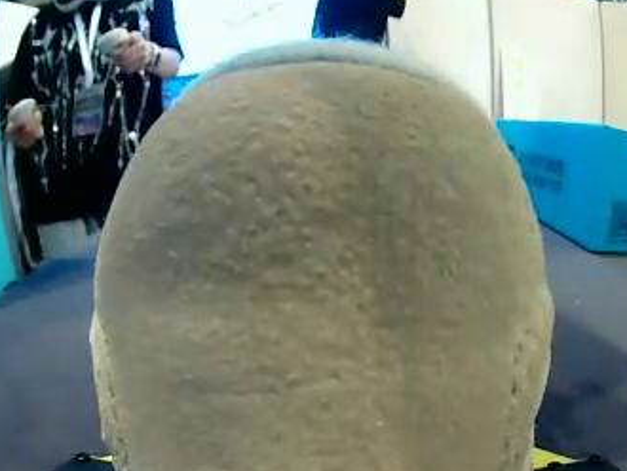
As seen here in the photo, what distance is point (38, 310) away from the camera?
0.287 metres

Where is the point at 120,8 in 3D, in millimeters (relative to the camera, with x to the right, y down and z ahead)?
(-458, -554, 762)

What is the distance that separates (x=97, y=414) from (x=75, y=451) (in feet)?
0.087

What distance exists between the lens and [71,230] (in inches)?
35.29

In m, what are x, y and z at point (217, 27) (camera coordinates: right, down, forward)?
(-0.458, -0.992, 1.674)

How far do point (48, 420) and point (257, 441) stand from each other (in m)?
0.180

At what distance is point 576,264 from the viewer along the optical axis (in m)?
0.326

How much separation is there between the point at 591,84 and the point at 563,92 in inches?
10.05

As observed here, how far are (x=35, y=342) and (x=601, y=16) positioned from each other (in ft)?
9.799

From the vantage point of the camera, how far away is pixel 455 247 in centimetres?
5.4

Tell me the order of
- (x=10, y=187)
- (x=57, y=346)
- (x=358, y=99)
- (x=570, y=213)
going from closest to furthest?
(x=358, y=99)
(x=57, y=346)
(x=570, y=213)
(x=10, y=187)

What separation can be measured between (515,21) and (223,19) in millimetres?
1591

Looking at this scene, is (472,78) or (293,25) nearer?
(293,25)

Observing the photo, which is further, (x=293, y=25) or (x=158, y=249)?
(x=293, y=25)

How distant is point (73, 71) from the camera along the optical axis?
2.499 ft

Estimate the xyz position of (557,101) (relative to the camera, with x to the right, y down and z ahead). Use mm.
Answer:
(1427, -860, 1987)

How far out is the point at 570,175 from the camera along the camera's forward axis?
39.9 cm

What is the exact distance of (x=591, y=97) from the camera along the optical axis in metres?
1.970

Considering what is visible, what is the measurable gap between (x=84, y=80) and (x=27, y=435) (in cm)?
88.4

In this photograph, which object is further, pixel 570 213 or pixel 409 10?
pixel 409 10

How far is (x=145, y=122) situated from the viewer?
894 mm

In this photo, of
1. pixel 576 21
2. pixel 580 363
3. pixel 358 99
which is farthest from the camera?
pixel 576 21

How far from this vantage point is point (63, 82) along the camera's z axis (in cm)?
76.3
